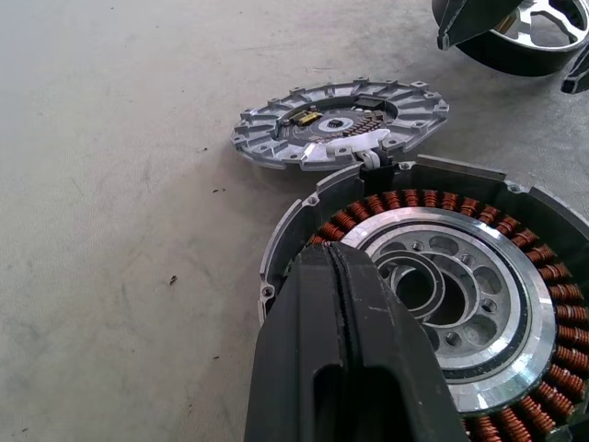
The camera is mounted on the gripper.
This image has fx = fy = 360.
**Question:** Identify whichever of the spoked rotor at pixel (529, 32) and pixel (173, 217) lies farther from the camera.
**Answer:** the spoked rotor at pixel (529, 32)

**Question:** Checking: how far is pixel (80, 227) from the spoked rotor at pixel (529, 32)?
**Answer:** about 22.7 cm

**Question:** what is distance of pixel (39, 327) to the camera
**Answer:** about 11.9 cm

